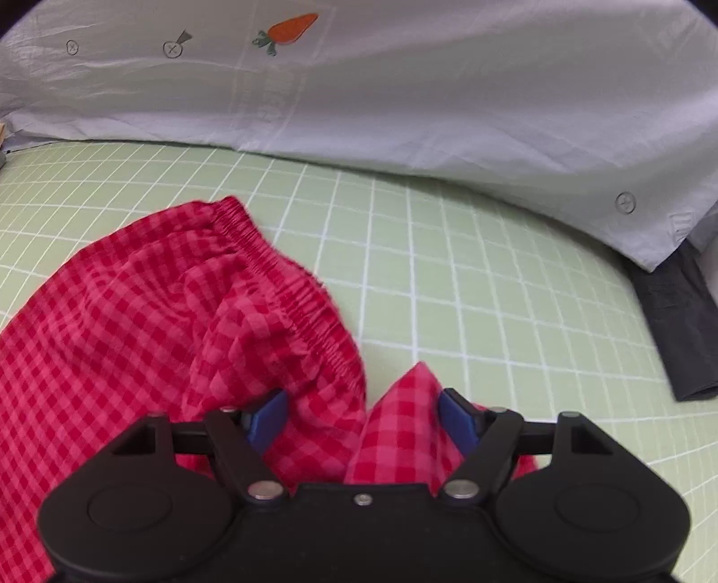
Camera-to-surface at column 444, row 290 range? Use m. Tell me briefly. Roughly 0.269 m.
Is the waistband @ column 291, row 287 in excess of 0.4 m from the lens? no
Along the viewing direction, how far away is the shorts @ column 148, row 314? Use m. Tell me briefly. 0.163 m or so.
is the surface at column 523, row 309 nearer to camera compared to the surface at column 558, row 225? yes
